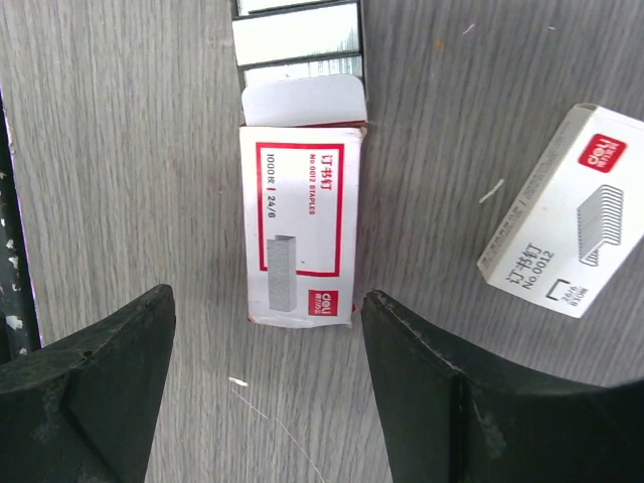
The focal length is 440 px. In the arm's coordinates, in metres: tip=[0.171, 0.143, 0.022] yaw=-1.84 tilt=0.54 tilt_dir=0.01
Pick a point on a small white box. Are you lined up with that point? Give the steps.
Small white box: at (617, 165)
Spot straight below the gripper: (267, 299)
Offset right in the picture ~ 0.094 m
Offset up in the picture ~ 0.050 m
Picture right, in the arm's axes = (cos(yaw), sin(yaw)) = (cos(-1.84), sin(-1.84)) = (-0.266, -0.964)
Picture up, in the arm's axes = (-sin(yaw), cos(yaw)) = (0.964, -0.266)
Move = offset right * picture right + offset up * picture up = 0.094 * (-0.266, -0.964) + 0.050 * (0.964, -0.266) = (0.023, -0.104) m
Target = tip + move = (0.171, 0.143) + (0.023, -0.104) = (0.194, 0.039) m
Distance to move = sqrt(0.023**2 + (-0.104)**2) = 0.107 m
Lined up (within 0.02 m)? 0.107 >= 0.02, so no
